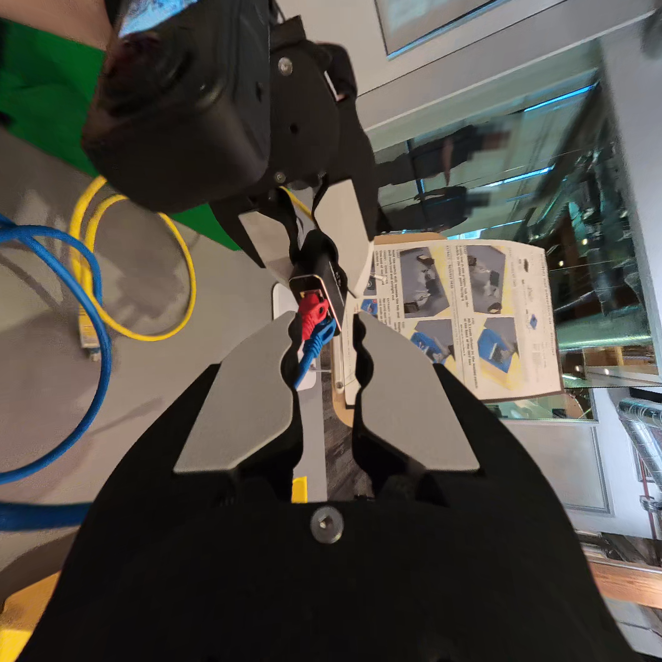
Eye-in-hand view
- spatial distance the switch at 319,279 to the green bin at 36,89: 25.0 cm.
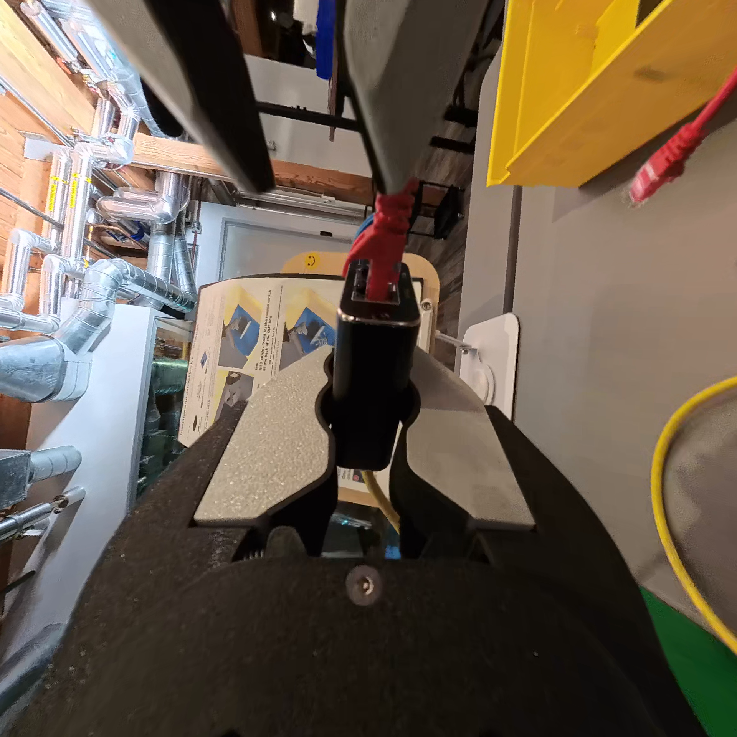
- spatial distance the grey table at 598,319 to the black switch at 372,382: 31.8 cm.
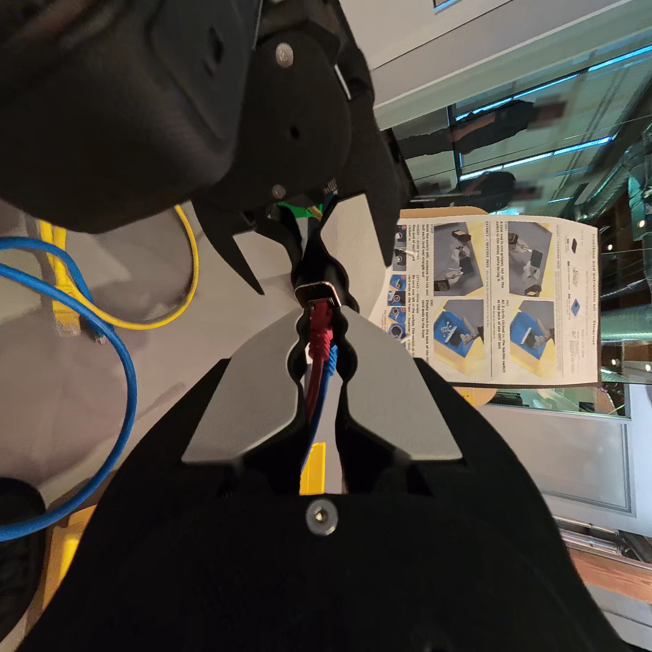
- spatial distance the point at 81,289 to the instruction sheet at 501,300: 54.8 cm.
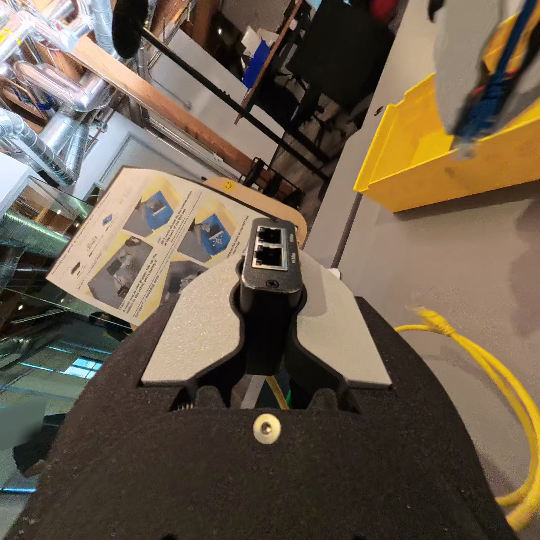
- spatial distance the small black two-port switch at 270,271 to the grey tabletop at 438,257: 36.4 cm.
